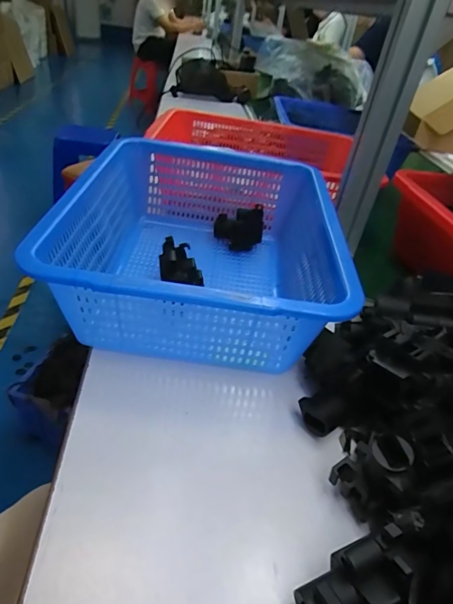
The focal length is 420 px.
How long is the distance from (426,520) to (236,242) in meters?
0.460

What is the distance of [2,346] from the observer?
147.8 cm

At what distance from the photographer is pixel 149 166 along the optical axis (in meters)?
0.662

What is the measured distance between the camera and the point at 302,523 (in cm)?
31.4

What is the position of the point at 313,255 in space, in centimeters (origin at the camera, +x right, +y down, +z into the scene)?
(10.2, -5.4, 50.7)

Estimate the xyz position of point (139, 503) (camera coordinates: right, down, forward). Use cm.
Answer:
(-6.8, 15.7, 31.2)

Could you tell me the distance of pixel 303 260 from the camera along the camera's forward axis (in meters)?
0.530

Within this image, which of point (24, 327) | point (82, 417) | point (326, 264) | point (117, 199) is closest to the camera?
point (82, 417)

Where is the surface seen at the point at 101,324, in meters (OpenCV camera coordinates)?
(-0.121, 0.022, 0.400)

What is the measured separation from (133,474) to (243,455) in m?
0.097

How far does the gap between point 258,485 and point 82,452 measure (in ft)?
0.489

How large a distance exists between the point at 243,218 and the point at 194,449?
379mm

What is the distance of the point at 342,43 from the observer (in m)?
2.334

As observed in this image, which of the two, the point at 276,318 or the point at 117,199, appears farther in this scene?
the point at 117,199

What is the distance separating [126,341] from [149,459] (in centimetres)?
13.7

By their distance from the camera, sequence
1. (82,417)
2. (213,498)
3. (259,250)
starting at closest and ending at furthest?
(213,498), (82,417), (259,250)

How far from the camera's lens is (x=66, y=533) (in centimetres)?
28.3

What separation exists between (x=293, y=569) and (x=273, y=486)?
0.065 metres

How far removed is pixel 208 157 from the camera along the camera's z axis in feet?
2.198

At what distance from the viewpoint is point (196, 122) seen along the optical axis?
35.45 inches

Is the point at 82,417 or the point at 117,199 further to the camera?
the point at 117,199

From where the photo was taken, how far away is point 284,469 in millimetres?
352

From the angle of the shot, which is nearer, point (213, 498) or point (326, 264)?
point (213, 498)
